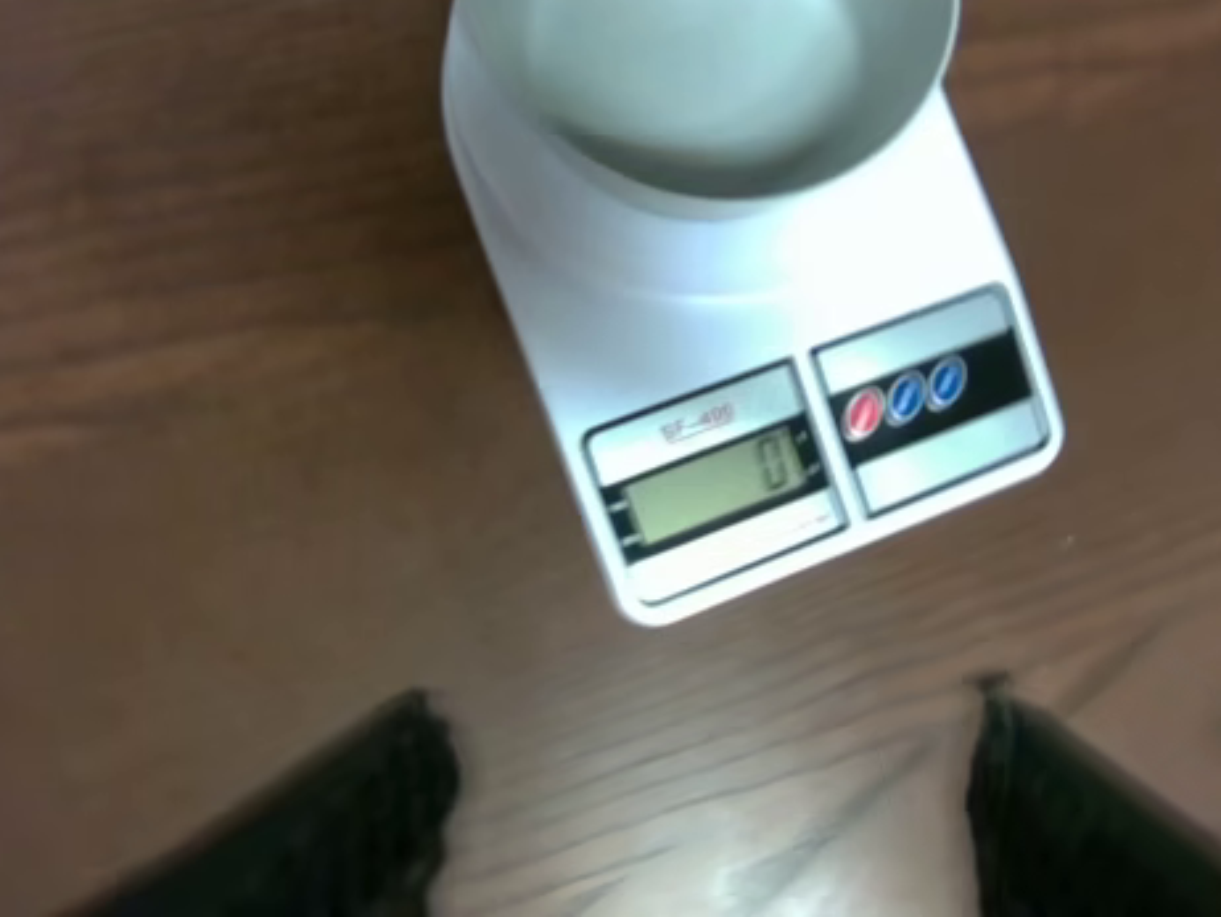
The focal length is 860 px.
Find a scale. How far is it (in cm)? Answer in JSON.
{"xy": [780, 350], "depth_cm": 25.8}
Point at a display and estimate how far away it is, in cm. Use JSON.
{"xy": [741, 476], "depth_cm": 25.7}
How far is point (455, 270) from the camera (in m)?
0.267
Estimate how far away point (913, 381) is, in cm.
26.6
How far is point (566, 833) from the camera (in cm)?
25.8
